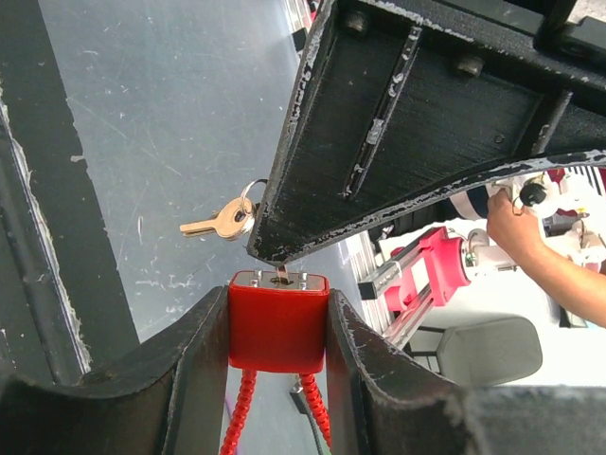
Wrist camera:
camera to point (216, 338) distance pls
around 9.7 centimeters

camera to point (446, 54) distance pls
around 10.1 centimeters

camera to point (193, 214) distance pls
around 41.7 centimeters

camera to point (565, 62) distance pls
around 8.7 centimeters

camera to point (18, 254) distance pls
around 28.5 centimeters

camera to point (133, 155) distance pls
around 37.2 centimeters

